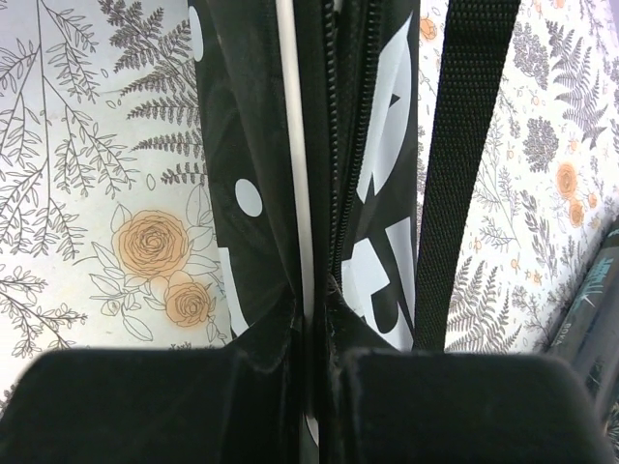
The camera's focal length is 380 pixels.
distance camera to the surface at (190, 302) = 227mm.
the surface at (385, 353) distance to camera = 34mm.
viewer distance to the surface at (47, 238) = 193mm.
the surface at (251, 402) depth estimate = 41mm.
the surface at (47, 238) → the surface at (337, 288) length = 162mm.
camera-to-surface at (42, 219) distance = 192mm.
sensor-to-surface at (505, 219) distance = 365mm.
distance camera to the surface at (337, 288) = 121mm.
